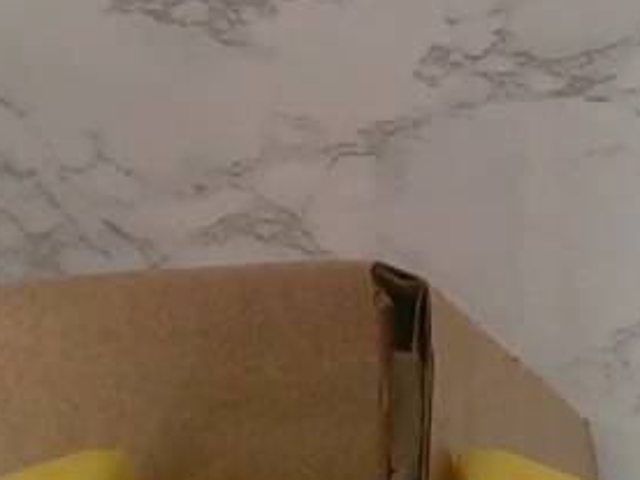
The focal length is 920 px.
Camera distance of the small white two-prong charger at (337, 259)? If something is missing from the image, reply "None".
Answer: None
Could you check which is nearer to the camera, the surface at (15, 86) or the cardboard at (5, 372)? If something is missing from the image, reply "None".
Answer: the cardboard at (5, 372)
